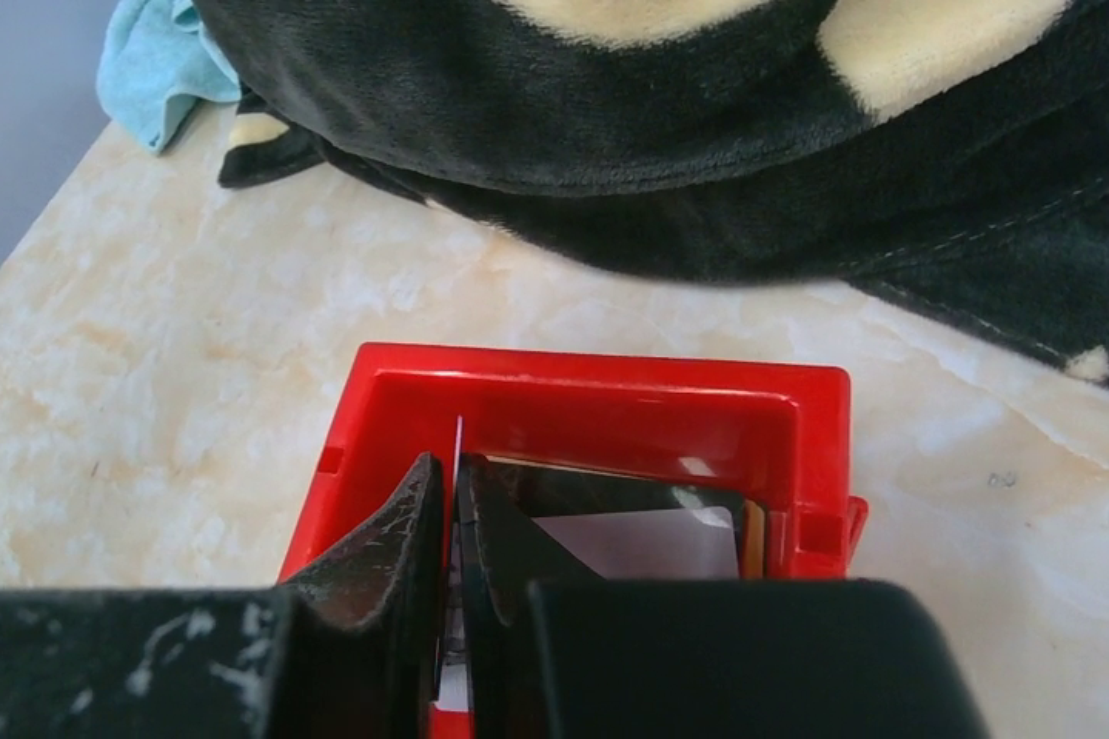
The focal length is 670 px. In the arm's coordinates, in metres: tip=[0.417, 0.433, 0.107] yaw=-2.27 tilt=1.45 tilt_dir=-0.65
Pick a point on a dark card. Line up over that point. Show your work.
Dark card: pixel (590, 490)
Going straight down, the gripper lands at: (559, 566)
Error right in the picture ≈ 0.017 m
Error up in the picture ≈ 0.013 m
Picture right, in the arm's axes = (cos(yaw), sin(yaw)) = (cos(-2.27), sin(-2.27)) = (-0.644, -0.765)
Picture up, in the arm's axes = (-sin(yaw), cos(yaw)) = (0.765, -0.644)
Move = error right · picture right + error up · picture up = 0.017 · (-0.644, -0.765) + 0.013 · (0.765, -0.644) = (-0.001, -0.021) m
Target = tip + move = (0.417, 0.433) + (-0.001, -0.021) = (0.416, 0.412) m
Distance to move = √((-0.001)² + (-0.021)²) = 0.021 m
Already lined up (within 0.02 m)? 0.021 ≥ 0.02, so no
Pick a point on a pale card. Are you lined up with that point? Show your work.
Pale card: pixel (635, 545)
Going straight down, the gripper lands at: (559, 566)
Error right in the picture ≈ 0.028 m
Error up in the picture ≈ -0.004 m
Picture right, in the arm's axes = (cos(yaw), sin(yaw)) = (cos(-2.27), sin(-2.27)) = (-0.644, -0.765)
Picture up, in the arm's axes = (-sin(yaw), cos(yaw)) = (0.765, -0.644)
Move = error right · picture right + error up · picture up = 0.028 · (-0.644, -0.765) + (-0.004) · (0.765, -0.644) = (-0.021, -0.019) m
Target = tip + move = (0.417, 0.433) + (-0.021, -0.019) = (0.396, 0.414) m
Distance to move = √((-0.021)² + (-0.019)²) = 0.028 m
Lined up (within 0.02 m)? 0.028 ≥ 0.02, so no
